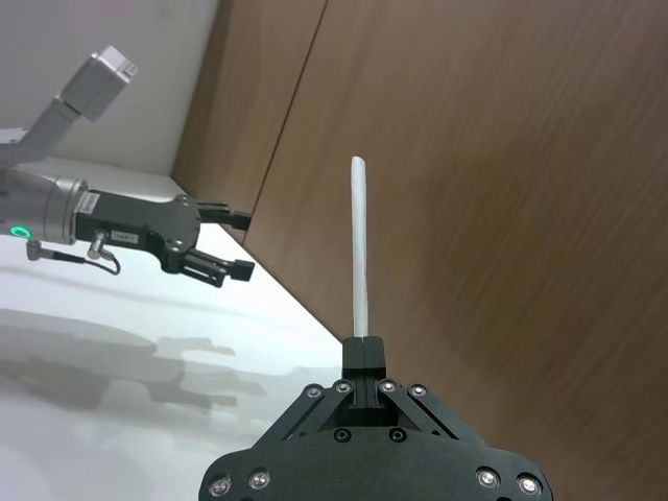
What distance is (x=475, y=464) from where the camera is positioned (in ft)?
0.34

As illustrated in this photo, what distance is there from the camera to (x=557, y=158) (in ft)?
1.36

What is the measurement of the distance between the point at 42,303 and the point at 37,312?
2.0 cm

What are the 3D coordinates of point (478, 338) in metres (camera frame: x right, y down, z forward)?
(0.164, 0.102, 0.471)

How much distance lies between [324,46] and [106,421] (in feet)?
1.91

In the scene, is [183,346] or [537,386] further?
[183,346]

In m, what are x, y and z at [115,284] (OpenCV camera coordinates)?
(-0.285, 0.044, 0.527)

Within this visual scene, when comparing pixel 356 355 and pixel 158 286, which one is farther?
pixel 158 286

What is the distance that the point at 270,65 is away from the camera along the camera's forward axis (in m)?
0.73

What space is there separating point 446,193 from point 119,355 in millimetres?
407

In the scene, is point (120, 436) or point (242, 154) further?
point (242, 154)

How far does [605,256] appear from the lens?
38.5 cm

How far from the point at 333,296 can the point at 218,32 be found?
621 millimetres

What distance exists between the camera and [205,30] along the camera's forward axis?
2.813ft

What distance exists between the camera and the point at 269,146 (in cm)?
73.9

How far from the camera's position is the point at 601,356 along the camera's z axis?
0.39m

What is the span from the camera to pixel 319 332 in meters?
0.62

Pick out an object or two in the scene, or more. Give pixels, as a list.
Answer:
- straw (358, 245)
